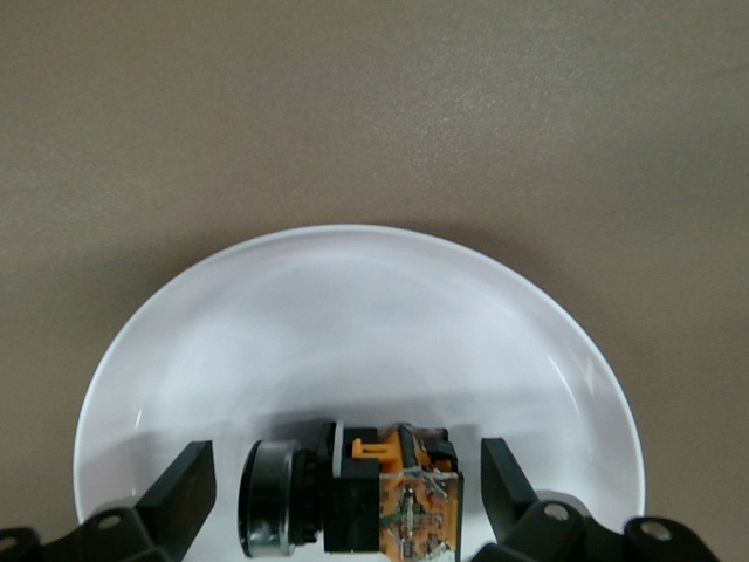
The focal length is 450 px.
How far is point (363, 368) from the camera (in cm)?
15.4
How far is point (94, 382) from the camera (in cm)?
14.2
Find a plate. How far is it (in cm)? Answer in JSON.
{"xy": [300, 328], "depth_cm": 15.1}
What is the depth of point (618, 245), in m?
0.147
